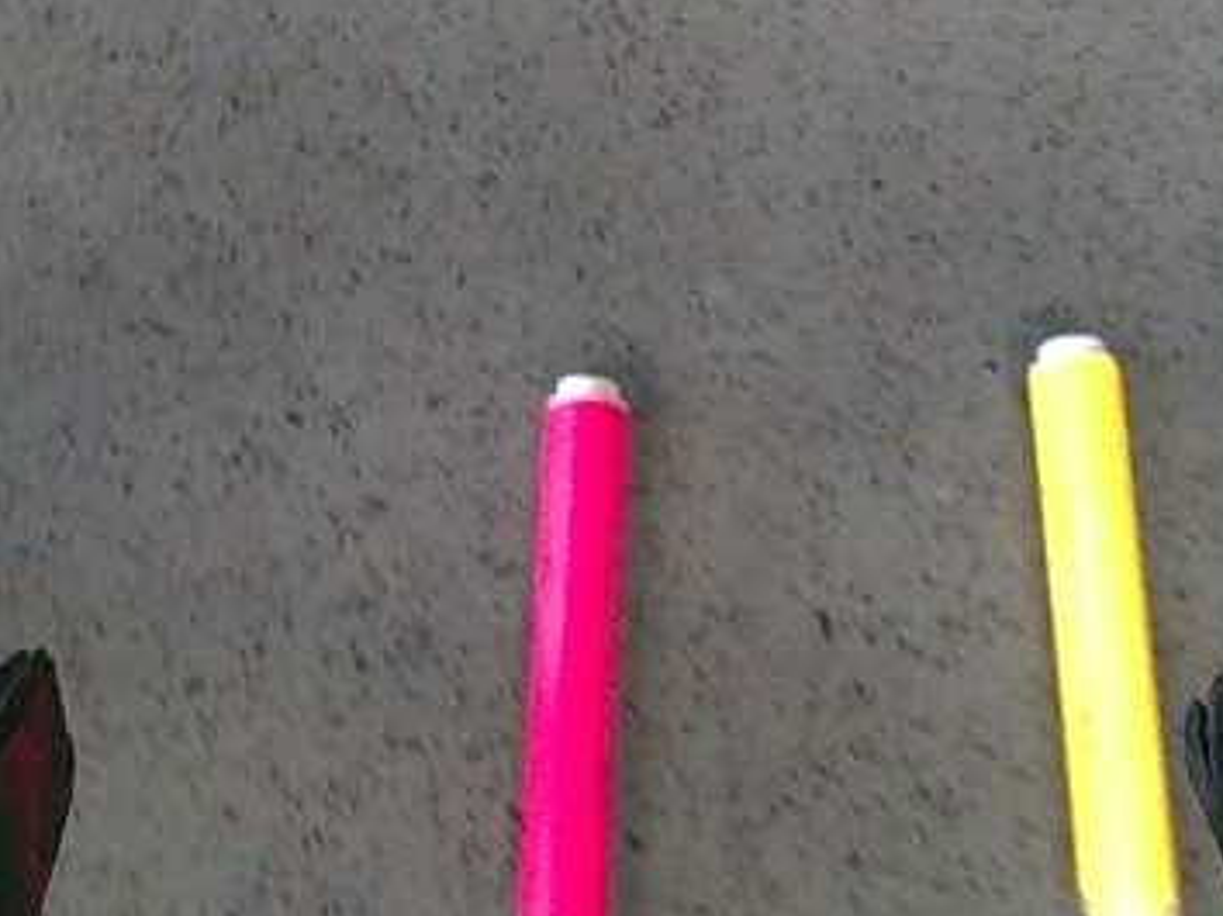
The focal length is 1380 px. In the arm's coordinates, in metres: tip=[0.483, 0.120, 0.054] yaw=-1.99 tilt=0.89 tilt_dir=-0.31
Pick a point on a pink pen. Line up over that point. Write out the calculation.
Pink pen: pixel (575, 720)
Where the gripper would land: (643, 820)
Error right in the image ≈ -0.011 m
Error up in the image ≈ 0.016 m
Image right, in the arm's axes = (cos(yaw), sin(yaw)) = (cos(-1.99), sin(-1.99)) = (-0.407, -0.913)
Image up, in the arm's axes = (-sin(yaw), cos(yaw)) = (0.913, -0.407)
Move = error right × image right + error up × image up = -0.011 × (-0.407, -0.913) + 0.016 × (0.913, -0.407) = (0.019, 0.004) m
New position = tip + move = (0.483, 0.120) + (0.019, 0.004) = (0.502, 0.124) m
Distance to move = √(0.019² + 0.004²) = 0.019 m
Lined up to begin with (within 0.02 m)? 0.019 < 0.02, so yes
